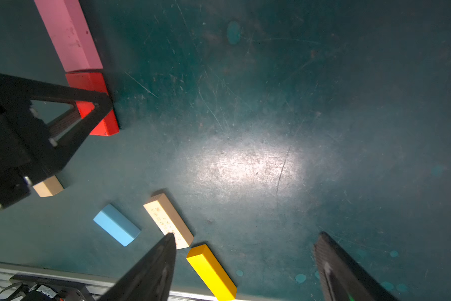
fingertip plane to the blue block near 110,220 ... 4 in
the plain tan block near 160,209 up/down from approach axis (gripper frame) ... 3 in down
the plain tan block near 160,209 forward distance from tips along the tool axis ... 4 in
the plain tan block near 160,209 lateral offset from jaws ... 4 in to the left
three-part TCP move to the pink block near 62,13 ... 6 in to the left; 5 in up; 4 in forward
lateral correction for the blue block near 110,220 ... left
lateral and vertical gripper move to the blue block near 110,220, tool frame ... 7 in to the left; 4 in down
